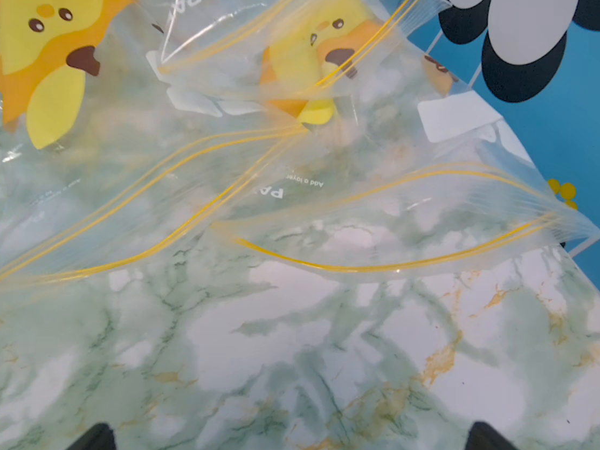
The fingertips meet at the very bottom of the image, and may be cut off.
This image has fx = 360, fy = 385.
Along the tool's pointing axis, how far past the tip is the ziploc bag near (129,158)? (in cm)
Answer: 17.5 cm.
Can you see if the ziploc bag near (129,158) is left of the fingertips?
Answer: Yes.
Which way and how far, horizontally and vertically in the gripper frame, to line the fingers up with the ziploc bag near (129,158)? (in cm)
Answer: 10.3 cm left and 2.5 cm up.
